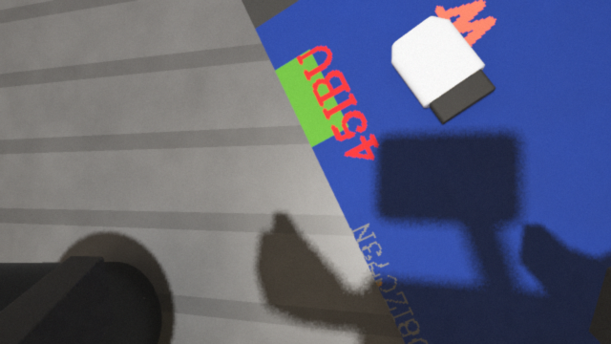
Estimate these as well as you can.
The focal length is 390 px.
**Question:** Which is more close to camera, the plug at (441, 68) or the surface at (158, 83)?
A: the surface at (158, 83) B: the plug at (441, 68)
**Answer:** B

**Question:** Of the surface at (507, 200) and the surface at (173, 52), is the latter farther from the camera?
A: No B: Yes
**Answer:** B

**Question:** Is the surface at (154, 129) nearer to the camera than the surface at (609, 139), or the other way round?
A: the surface at (154, 129) B: the surface at (609, 139)
**Answer:** B

**Question:** Give me the range from the camera to the surface at (180, 256).
A: 361 millimetres B: 218 millimetres
**Answer:** B

**Question:** What's the depth of the surface at (153, 41) in this frame?
A: 233 millimetres B: 114 millimetres
**Answer:** A

**Question:** From the plug at (441, 68), how far is the surface at (173, 52)?
A: 149 millimetres B: 105 millimetres
**Answer:** A

